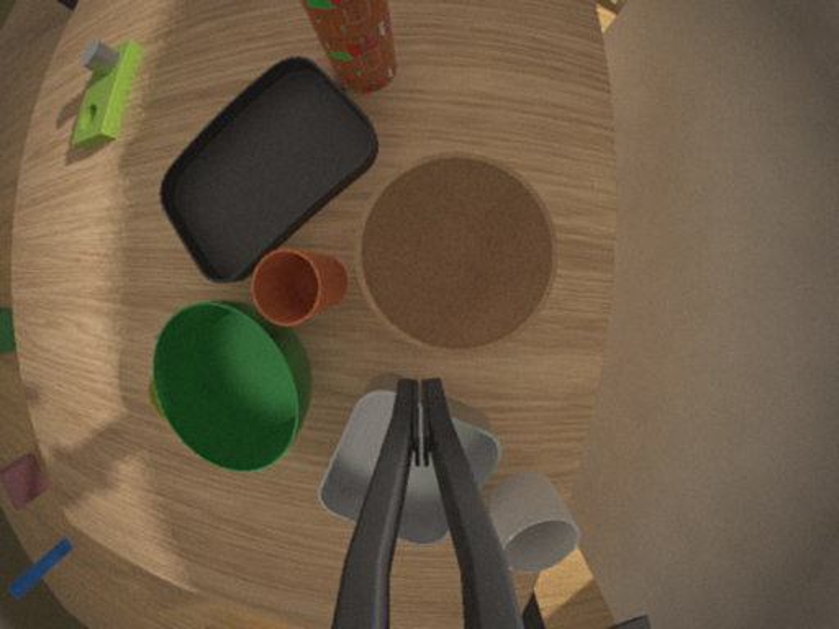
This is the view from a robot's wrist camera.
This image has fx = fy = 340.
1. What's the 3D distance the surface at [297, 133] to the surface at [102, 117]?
Around 27 cm
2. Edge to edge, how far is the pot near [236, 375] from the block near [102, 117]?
Around 26 cm
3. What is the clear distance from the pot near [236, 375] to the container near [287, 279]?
Around 1 cm
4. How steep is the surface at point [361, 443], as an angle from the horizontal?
Around 0°
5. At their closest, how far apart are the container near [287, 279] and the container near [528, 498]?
Around 22 cm
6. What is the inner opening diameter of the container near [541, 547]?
Around 6 cm
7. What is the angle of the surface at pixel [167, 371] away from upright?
Around 4°
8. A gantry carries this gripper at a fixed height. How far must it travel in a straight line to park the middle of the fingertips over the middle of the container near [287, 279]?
Around 9 cm
